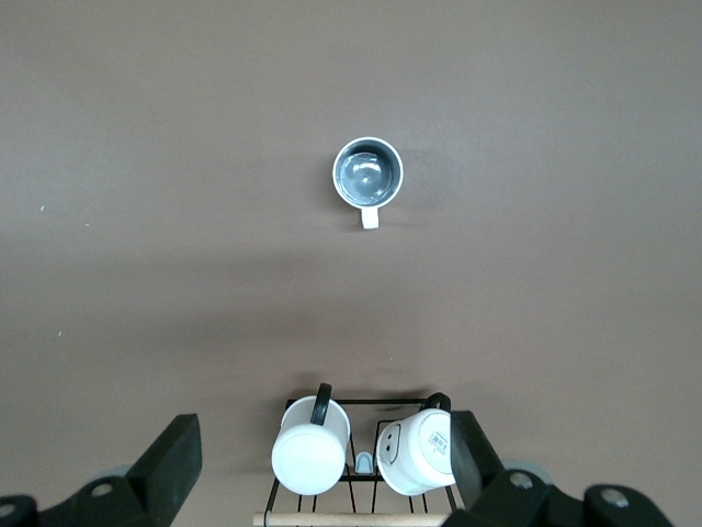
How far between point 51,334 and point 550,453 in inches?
30.64

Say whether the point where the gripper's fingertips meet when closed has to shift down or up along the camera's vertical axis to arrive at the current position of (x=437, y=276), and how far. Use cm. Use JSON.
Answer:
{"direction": "up", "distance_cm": 4.4}

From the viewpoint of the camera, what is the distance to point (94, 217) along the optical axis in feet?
1.971

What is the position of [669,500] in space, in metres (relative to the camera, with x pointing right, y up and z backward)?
(0.492, -0.366, -0.656)

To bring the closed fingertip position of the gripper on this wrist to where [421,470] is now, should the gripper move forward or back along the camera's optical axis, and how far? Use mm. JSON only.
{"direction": "forward", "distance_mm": 315}

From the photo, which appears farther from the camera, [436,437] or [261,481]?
[261,481]

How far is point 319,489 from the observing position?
48.7cm

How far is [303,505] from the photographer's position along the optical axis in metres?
0.612

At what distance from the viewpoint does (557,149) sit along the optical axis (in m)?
0.576

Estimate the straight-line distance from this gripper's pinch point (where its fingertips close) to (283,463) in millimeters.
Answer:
371

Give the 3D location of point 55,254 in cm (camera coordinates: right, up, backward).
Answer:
(-43.3, 1.6, -61.0)

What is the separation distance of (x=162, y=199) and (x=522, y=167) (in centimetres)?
50.3

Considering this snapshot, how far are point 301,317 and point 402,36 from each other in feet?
1.339

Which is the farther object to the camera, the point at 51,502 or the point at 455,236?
the point at 51,502

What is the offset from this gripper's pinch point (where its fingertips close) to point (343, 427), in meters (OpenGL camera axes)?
(-0.002, -0.148, -0.380)

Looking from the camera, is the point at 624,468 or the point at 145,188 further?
the point at 624,468

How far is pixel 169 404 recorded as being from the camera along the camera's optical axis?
2.114 ft

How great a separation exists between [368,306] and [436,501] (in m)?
0.306

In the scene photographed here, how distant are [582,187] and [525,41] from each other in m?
0.210

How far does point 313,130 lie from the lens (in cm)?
57.8

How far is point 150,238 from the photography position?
1.984 feet

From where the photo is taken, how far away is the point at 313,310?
0.618 meters

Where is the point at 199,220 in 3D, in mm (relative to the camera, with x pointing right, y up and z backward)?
(-219, 64, -599)

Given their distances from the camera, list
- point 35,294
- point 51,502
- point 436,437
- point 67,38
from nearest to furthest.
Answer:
point 436,437 < point 67,38 < point 35,294 < point 51,502

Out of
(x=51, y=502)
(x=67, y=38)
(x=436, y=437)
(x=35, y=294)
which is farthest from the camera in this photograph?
(x=51, y=502)

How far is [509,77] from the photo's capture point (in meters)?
0.562

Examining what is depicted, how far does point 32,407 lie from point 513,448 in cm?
74.4
